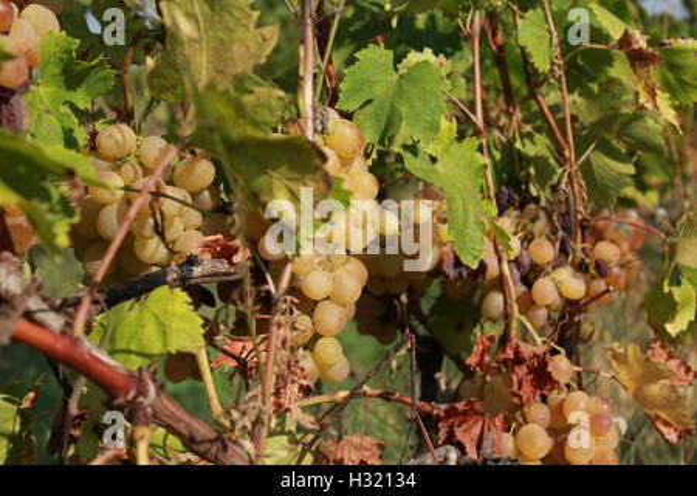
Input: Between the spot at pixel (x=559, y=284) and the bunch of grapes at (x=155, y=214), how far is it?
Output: 305 mm.
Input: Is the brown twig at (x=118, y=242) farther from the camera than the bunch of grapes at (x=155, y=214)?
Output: No.
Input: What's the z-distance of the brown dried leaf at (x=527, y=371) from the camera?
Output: 798 mm.
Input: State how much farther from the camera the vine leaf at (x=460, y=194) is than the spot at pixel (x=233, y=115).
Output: 181 mm.
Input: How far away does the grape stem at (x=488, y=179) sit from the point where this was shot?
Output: 849 mm.
